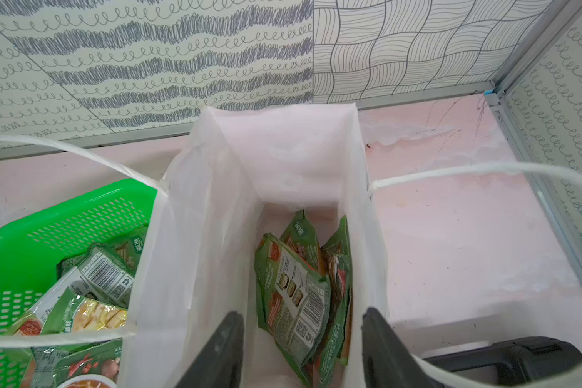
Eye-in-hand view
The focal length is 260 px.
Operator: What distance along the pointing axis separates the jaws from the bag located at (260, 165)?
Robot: 0.187 metres
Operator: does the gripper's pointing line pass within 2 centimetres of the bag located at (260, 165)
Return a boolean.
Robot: false
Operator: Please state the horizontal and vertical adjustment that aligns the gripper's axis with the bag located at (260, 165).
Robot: 0.043 metres to the left, then 0.026 metres down
